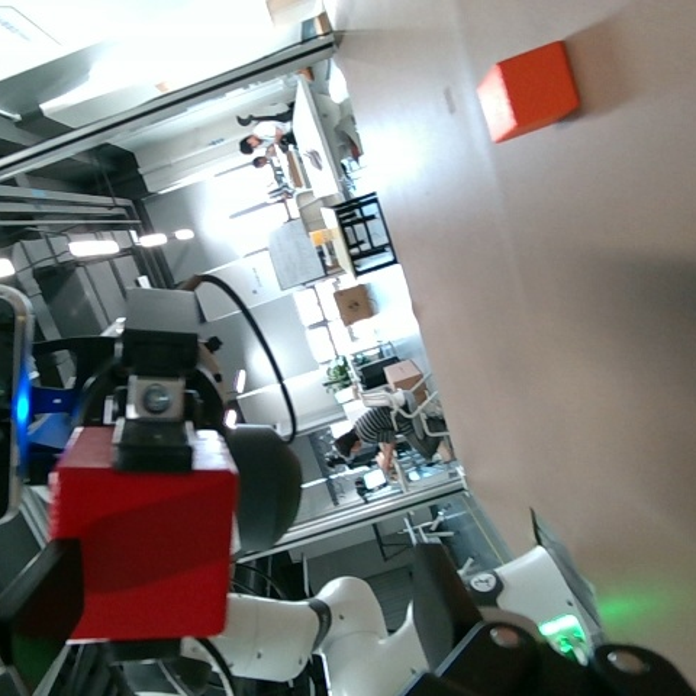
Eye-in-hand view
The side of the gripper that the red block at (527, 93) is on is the right.
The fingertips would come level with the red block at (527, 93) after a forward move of 26.0 cm.
